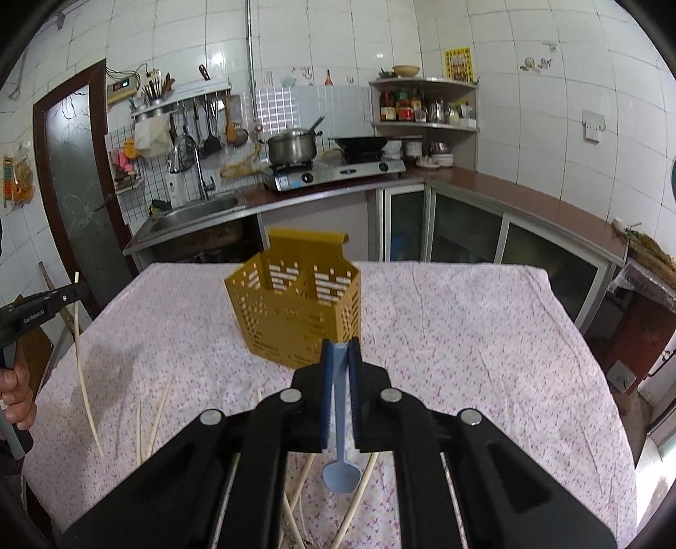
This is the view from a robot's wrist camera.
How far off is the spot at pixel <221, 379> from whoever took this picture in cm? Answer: 32.1
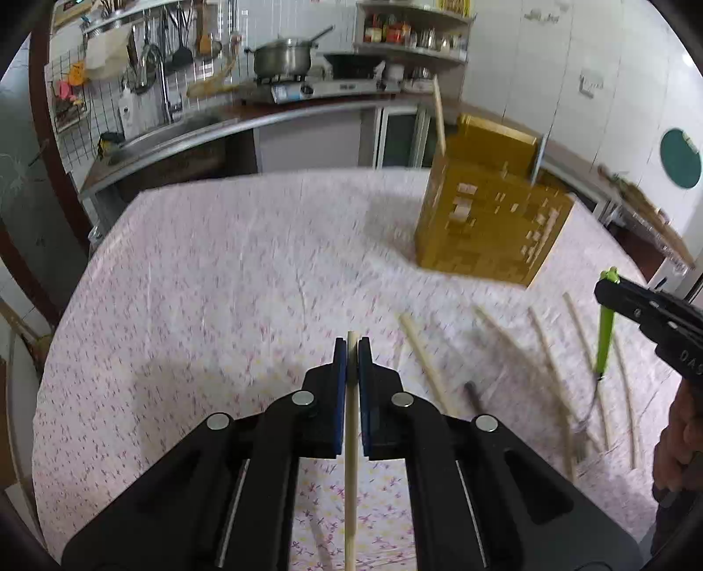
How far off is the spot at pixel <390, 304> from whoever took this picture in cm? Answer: 26.3
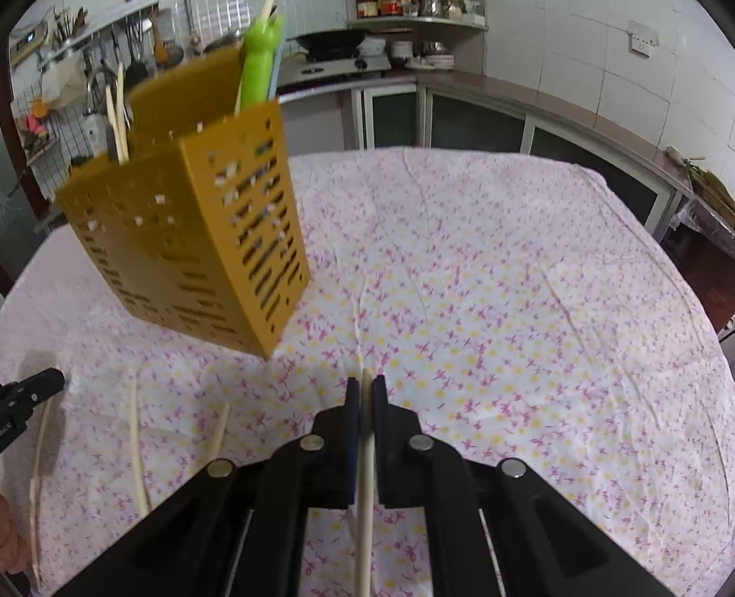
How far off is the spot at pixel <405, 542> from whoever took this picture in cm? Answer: 10.1
